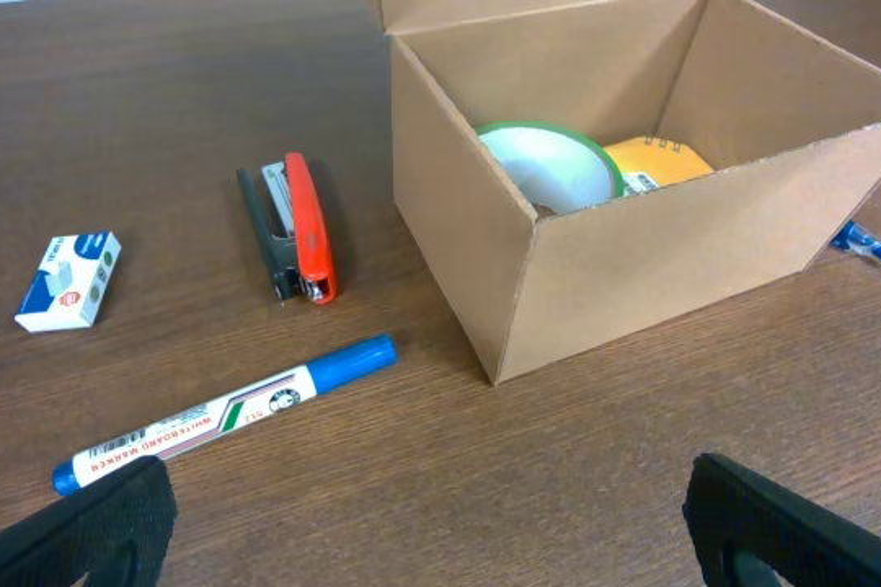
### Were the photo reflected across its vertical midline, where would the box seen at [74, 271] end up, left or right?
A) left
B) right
B

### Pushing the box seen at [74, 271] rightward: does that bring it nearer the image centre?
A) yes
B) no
A

